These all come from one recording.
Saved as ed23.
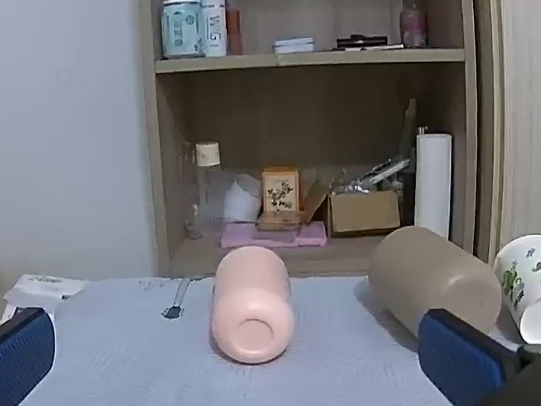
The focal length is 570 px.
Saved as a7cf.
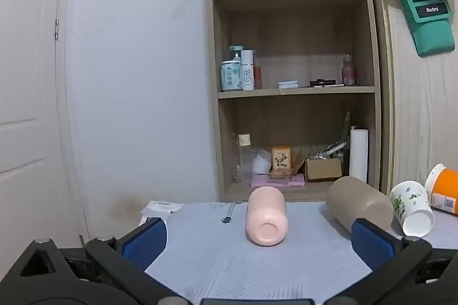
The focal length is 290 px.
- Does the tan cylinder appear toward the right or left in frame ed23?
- Right
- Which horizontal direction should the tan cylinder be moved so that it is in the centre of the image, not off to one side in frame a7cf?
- Left
